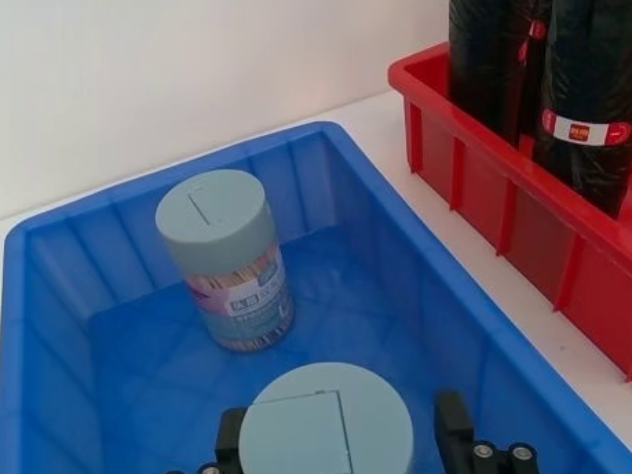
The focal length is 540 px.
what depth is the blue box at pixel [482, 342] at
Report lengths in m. Somewhere near 0.191 m.
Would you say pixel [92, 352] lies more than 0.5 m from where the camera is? No.
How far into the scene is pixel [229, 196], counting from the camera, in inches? The camera is 9.1 in from pixel [229, 196].
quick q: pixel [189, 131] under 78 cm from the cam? Yes.
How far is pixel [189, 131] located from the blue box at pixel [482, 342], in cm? About 28.8 cm.
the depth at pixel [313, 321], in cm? 28.1 cm, roughly.
